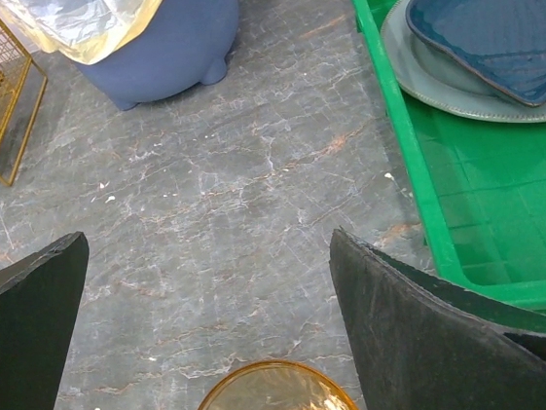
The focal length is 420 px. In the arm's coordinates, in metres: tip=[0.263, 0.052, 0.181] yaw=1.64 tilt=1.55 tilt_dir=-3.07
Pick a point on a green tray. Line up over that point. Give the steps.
Green tray: at (518, 183)
Spot straight below the gripper: (305, 368)
Offset right in the image ≈ 0.167 m
Offset up in the image ≈ 0.106 m
Image right, in the arm's axes = (cos(yaw), sin(yaw)) = (cos(1.64), sin(1.64)) = (-0.069, 0.998)
Image up, in the arm's axes = (-sin(yaw), cos(yaw)) = (-0.998, -0.069)
Move = offset right · image right + offset up · image up = 0.167 · (-0.069, 0.998) + 0.106 · (-0.998, -0.069) = (-0.117, 0.159) m
Goal = tip + move = (0.263, 0.052) + (-0.117, 0.159) = (0.146, 0.211) m
Length of the move = √((-0.117)² + 0.159²) = 0.197 m
Lined up already (within 0.02 m)? 0.197 ≥ 0.02, so no
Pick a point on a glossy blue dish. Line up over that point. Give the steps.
Glossy blue dish: at (521, 15)
Spot straight below the gripper: (305, 368)
Offset right in the image ≈ 0.216 m
Offset up in the image ≈ 0.236 m
Image right, in the arm's axes = (cos(yaw), sin(yaw)) = (cos(1.64), sin(1.64)) = (-0.069, 0.998)
Image up, in the arm's axes = (-sin(yaw), cos(yaw)) = (-0.998, -0.069)
Move = offset right · image right + offset up · image up = 0.216 · (-0.069, 0.998) + 0.236 · (-0.998, -0.069) = (-0.250, 0.199) m
Goal = tip + move = (0.263, 0.052) + (-0.250, 0.199) = (0.013, 0.251) m
Length of the move = √((-0.250)² + 0.199²) = 0.320 m
Lined up already (within 0.02 m)? 0.320 ≥ 0.02, so no
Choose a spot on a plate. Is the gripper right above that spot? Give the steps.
Plate: at (432, 78)
Spot straight below the gripper: (305, 368)
Offset right in the image ≈ 0.142 m
Offset up in the image ≈ 0.211 m
Image right, in the arm's axes = (cos(yaw), sin(yaw)) = (cos(1.64), sin(1.64)) = (-0.069, 0.998)
Image up, in the arm's axes = (-sin(yaw), cos(yaw)) = (-0.998, -0.069)
Move = offset right · image right + offset up · image up = 0.142 · (-0.069, 0.998) + 0.211 · (-0.998, -0.069) = (-0.220, 0.127) m
Goal = tip + move = (0.263, 0.052) + (-0.220, 0.127) = (0.043, 0.179) m
Length of the move = √((-0.220)² + 0.127²) = 0.254 m
Lined up (within 0.02 m)? 0.254 ≥ 0.02, so no
